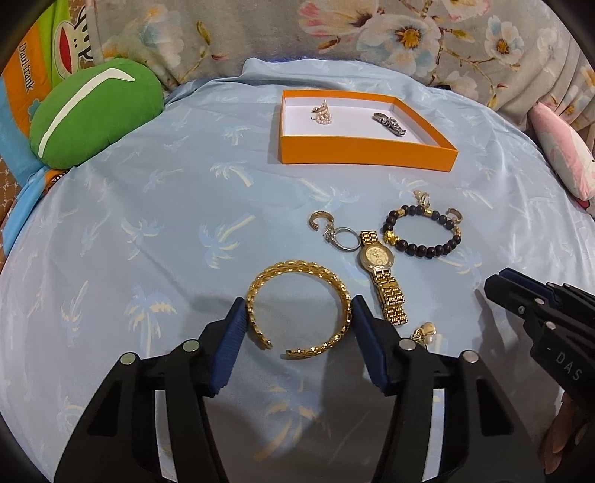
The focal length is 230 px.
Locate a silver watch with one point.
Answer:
[391, 123]

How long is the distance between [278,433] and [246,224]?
14.0 cm

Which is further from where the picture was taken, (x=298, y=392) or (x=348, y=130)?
(x=348, y=130)

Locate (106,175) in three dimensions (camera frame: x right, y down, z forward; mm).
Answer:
(-274, -94, 234)

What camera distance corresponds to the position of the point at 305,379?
10.1 cm

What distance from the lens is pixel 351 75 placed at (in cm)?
38.0

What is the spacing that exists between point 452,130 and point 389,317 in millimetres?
383

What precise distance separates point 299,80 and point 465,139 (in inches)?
13.31

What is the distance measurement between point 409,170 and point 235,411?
261 millimetres

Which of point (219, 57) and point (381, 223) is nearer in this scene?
point (381, 223)

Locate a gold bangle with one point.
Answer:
[294,266]

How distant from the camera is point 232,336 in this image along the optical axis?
9.1cm

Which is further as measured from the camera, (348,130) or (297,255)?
(348,130)

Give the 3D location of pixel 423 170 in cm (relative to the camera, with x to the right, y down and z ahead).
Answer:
(14.4, -8.1, 22.4)

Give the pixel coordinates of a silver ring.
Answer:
(344, 240)

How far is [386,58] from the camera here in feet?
1.29

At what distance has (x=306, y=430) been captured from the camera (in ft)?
0.27

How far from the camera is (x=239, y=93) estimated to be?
1.243ft

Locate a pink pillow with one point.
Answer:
(562, 149)

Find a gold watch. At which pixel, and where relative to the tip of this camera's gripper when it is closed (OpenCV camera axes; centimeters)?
[378,256], offset (5.3, -2.5, 1.3)

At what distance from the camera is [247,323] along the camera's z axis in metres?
0.12

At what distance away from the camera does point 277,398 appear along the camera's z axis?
9.4 centimetres

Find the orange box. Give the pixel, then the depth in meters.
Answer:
(364,152), 0.213 meters
